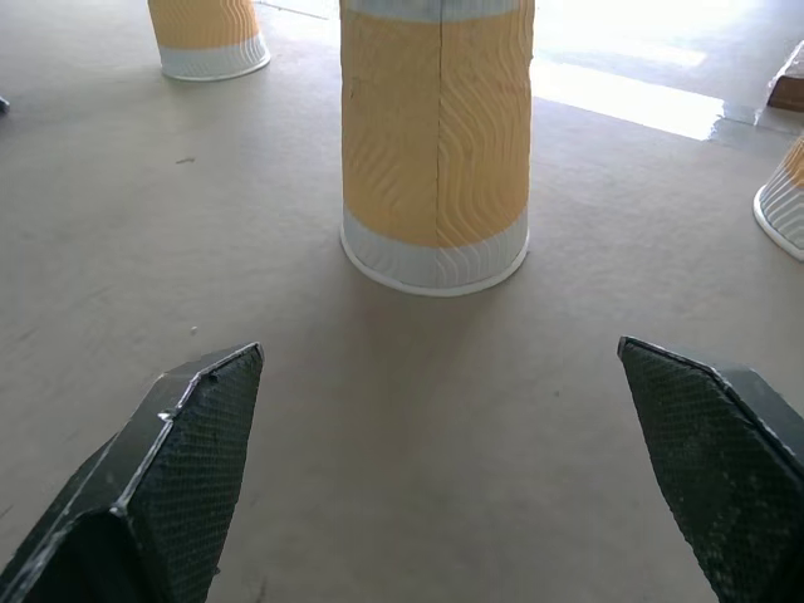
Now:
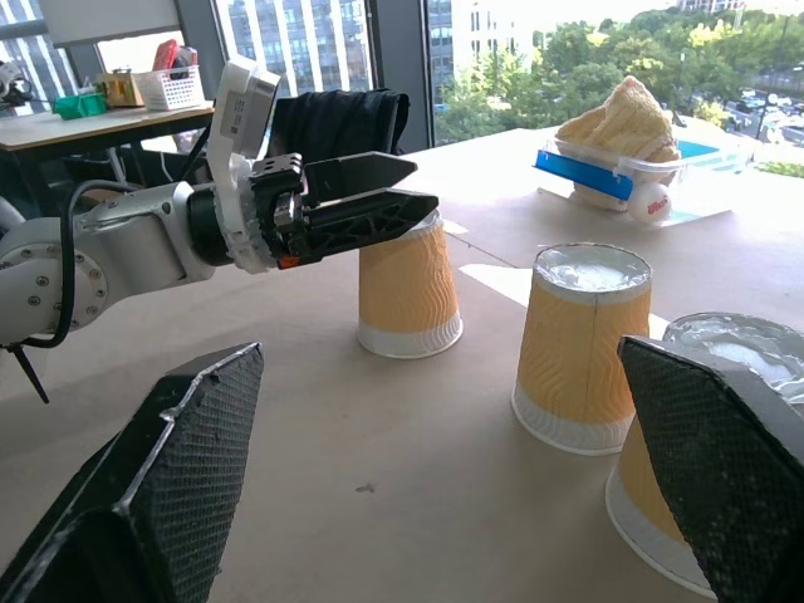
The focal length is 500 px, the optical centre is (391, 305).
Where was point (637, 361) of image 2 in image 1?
on the gripper
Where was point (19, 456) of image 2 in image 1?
out of view
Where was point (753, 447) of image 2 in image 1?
on the gripper
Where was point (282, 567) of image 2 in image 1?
[81, 209]
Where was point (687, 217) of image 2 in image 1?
out of view
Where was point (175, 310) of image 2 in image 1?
out of view
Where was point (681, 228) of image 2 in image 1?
out of view
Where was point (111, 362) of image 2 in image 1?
out of view
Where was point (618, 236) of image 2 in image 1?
out of view
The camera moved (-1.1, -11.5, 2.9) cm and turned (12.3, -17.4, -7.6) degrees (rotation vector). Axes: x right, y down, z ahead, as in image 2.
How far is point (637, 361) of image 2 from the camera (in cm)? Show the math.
In image 1: it moves with the camera, so can't triangulate
Depth by eye ≈ 9.5 cm
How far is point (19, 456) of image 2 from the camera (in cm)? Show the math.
In image 1: out of view, so can't triangulate
Depth by eye ≈ 28.2 cm
